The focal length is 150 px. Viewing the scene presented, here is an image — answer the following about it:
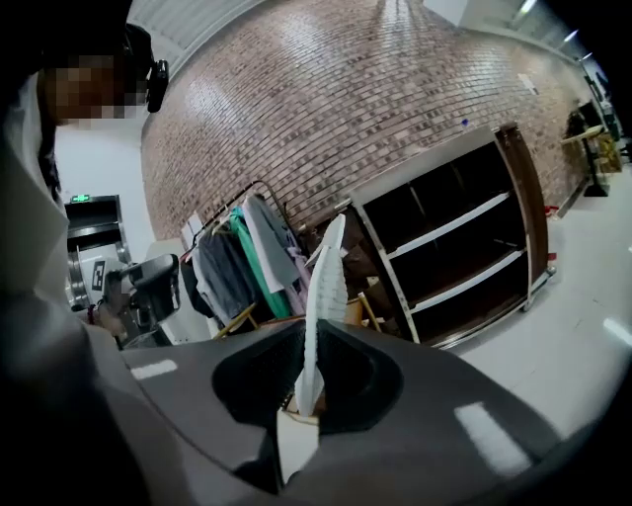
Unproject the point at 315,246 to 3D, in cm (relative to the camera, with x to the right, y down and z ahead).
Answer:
(0.0, -1.1, 71.0)

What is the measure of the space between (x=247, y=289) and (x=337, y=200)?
3.042ft

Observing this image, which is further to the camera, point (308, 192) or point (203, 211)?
point (203, 211)

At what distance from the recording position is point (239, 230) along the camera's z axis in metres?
0.805

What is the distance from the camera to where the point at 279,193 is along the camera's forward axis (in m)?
1.134

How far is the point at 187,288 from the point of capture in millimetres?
945

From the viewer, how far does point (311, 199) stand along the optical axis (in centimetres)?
108.1

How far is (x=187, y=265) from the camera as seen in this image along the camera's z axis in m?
0.980

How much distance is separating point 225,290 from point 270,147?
3.783ft

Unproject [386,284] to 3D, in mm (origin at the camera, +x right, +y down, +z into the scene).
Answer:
(311, 155, 609)

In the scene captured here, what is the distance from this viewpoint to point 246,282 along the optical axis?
104.3 cm

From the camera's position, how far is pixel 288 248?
83.7 cm

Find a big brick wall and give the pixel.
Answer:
(376, 109)

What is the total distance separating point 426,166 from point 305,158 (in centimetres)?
84.6

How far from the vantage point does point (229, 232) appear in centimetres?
104.3

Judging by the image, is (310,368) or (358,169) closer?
(310,368)

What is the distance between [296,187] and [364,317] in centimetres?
98.4

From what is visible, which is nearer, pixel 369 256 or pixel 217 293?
pixel 369 256
